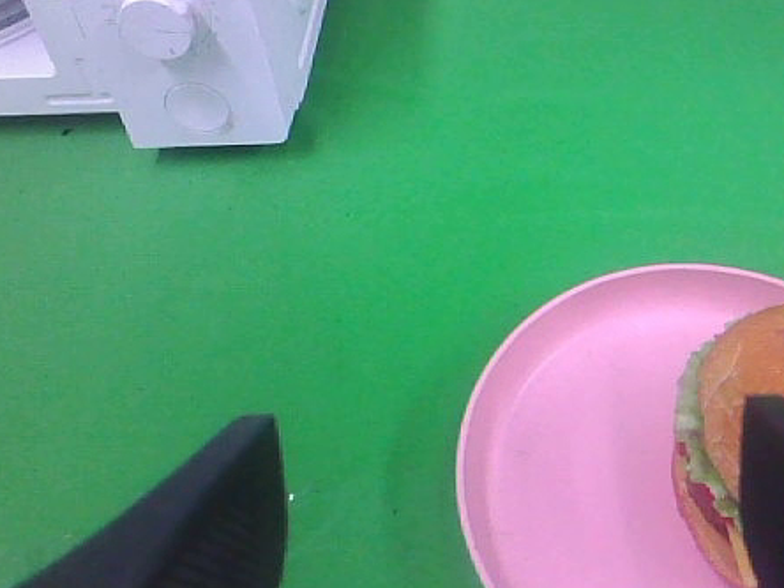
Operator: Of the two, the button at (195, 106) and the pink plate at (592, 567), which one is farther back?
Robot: the button
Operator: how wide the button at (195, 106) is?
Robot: around 3.5 cm
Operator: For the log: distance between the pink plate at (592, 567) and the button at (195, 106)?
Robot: around 32.8 cm
